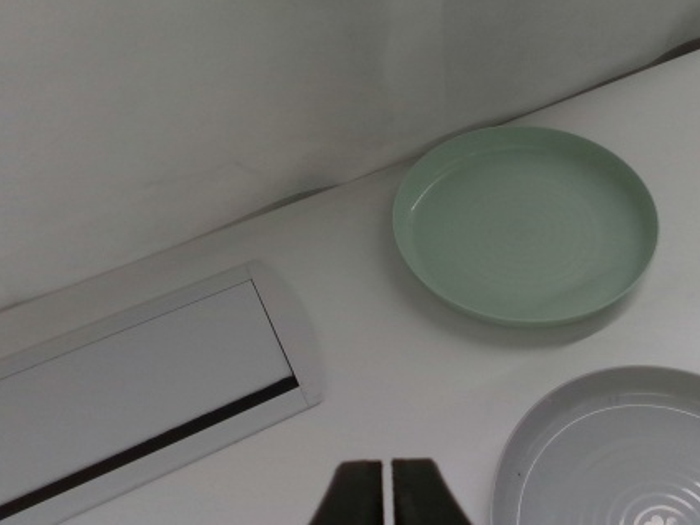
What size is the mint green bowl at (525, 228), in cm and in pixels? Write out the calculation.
True size ≈ 19.0 cm
Opposite edges: (392, 219), (658, 234)
Apparent size = √((658 - 392)² + (234 - 219)²) = 266 px
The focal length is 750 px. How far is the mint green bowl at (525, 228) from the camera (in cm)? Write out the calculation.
Depth = focal length × true size / apparent size = 750 × 19.0 / 266 = 53.6 cm
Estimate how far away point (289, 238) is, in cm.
56.2
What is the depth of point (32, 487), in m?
0.452
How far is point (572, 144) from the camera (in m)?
0.574
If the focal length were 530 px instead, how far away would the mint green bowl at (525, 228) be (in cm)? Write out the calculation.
Depth = focal length × true size / apparent size = 530 × 19.0 / 266 = 37.9 cm
